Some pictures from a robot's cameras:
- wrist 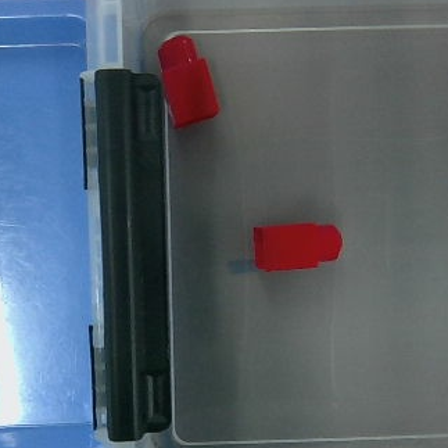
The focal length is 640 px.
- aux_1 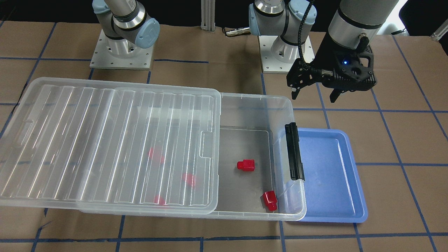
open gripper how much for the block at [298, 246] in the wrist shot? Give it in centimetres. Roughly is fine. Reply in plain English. Somewhere near 3 centimeters.
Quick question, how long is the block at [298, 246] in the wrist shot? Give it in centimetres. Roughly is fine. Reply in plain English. My estimate is 6 centimeters.
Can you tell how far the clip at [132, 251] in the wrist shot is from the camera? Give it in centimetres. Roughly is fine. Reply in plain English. 31 centimeters.
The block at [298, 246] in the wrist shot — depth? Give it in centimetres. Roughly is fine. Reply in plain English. It's about 45 centimeters away.
